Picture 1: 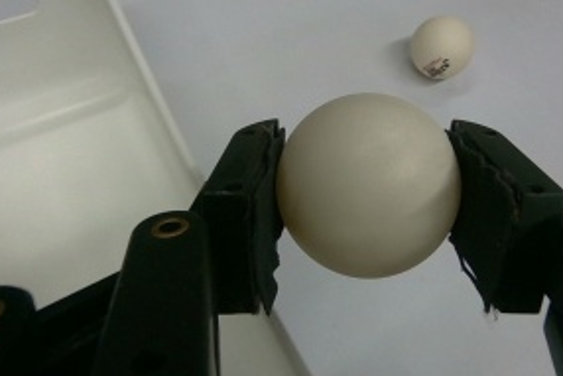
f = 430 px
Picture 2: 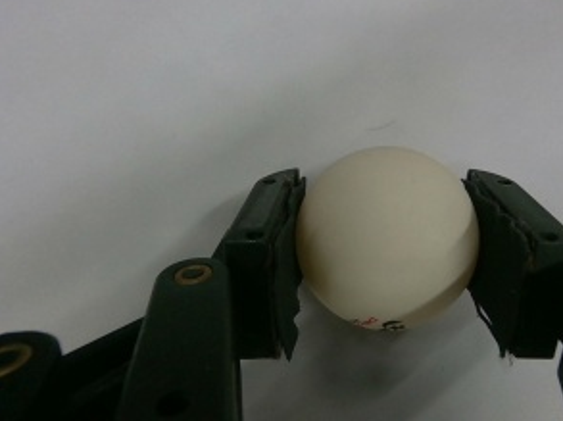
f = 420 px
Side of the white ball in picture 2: right.
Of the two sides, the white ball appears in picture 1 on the right.
